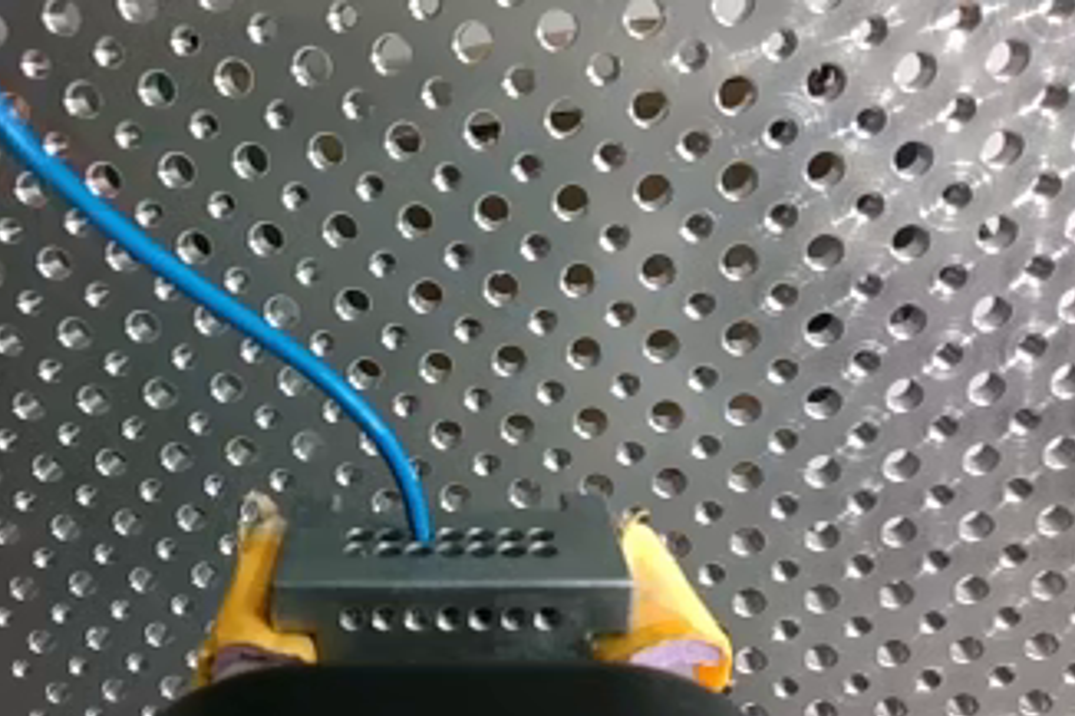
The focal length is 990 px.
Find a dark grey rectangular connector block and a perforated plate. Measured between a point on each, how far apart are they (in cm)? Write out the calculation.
Dark grey rectangular connector block: pixel (499, 595), depth ≈ 10.8 cm
Perforated plate: pixel (694, 249), depth ≈ 25.1 cm
Offset across the image ≈ 8.6 cm
Depth offset = 25.1 − 10.8 = 14.3 cm
Total distance = √(offset across the image² + depth offset²) = √(8.6² + 14.3²) = 16.7 cm
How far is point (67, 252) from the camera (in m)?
0.270
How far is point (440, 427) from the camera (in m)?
0.283
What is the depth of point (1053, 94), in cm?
22.9
